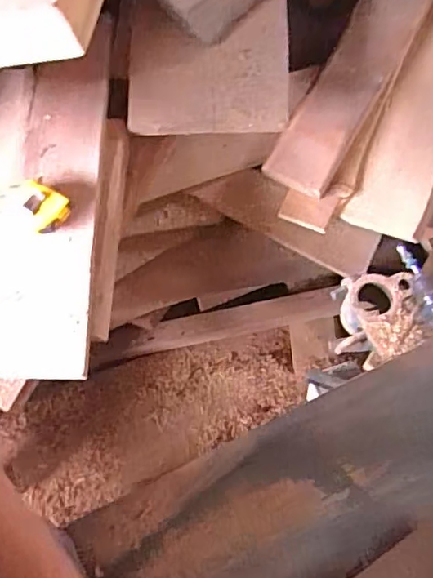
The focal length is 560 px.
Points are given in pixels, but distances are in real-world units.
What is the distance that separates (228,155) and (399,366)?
613 mm

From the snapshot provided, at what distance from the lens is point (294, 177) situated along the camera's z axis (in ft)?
3.57

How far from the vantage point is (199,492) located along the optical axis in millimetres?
570

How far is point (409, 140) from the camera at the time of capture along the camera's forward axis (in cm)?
111.1

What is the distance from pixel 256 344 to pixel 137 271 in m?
0.36

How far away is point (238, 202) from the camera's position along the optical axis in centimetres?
110.5

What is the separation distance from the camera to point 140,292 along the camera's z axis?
1.16 m

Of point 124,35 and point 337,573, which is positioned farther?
point 124,35

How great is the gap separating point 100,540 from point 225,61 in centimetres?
78.4

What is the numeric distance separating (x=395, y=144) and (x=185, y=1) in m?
0.47

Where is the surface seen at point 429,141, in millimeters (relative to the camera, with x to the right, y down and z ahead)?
(421, -291, 1106)

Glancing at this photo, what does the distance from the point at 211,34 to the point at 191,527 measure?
79.3 cm

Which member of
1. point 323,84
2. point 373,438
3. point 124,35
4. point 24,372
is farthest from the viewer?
point 323,84

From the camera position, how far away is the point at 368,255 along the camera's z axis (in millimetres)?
1119

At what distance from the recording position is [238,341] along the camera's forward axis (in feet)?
4.30

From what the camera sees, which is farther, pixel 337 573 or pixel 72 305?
pixel 72 305

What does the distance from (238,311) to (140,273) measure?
0.844ft

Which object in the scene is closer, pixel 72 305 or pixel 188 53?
pixel 72 305

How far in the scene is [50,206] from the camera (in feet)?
2.85

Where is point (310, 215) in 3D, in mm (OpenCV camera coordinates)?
(181, -143, 1087)

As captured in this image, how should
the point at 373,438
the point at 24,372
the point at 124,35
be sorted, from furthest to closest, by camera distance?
the point at 124,35
the point at 24,372
the point at 373,438

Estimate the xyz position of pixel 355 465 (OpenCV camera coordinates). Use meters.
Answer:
(0.147, 0.187, 0.582)

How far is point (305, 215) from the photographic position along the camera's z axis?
1090 mm
